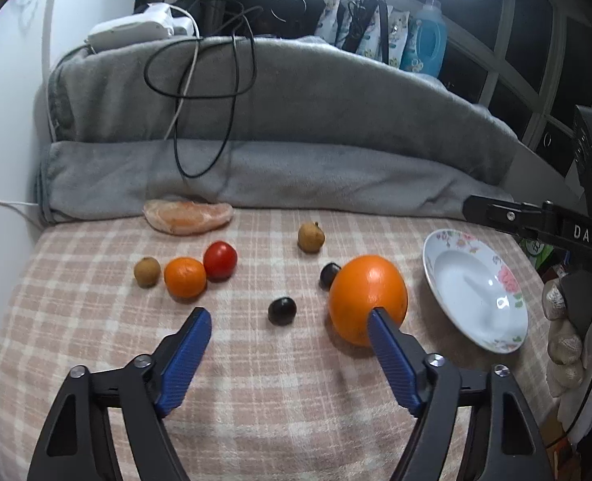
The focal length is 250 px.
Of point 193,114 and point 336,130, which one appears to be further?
point 336,130

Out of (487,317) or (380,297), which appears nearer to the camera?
(380,297)

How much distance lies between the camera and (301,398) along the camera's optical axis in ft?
0.502

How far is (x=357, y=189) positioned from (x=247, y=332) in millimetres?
221

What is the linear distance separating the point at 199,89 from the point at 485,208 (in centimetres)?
29.9

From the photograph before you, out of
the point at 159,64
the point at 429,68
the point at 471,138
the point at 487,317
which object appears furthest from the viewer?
the point at 429,68

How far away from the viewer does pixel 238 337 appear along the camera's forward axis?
181 millimetres

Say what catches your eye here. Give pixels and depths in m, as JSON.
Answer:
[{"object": "folded grey blanket", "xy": [273, 138], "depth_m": 0.301}, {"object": "mandarin", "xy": [185, 276], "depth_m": 0.184}, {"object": "peeled citrus segment", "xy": [187, 216], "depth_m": 0.237}, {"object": "white flowered plate", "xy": [475, 291], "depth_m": 0.251}, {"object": "big orange", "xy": [367, 297], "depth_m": 0.165}, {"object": "dark plum", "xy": [282, 310], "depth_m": 0.189}]

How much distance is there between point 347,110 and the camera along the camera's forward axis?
0.285 metres

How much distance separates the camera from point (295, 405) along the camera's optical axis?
148mm

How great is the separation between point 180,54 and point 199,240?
21.7 centimetres

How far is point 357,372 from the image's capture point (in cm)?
17.4

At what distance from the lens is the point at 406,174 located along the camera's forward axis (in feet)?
1.087

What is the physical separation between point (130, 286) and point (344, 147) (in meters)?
0.298

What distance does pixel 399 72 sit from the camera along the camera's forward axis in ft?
0.839

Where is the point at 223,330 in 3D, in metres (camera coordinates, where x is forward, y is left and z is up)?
(0.183, 0.057, -0.072)

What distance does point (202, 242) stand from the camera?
245 millimetres

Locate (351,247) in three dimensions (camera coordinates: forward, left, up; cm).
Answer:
(28.0, -6.4, -0.8)
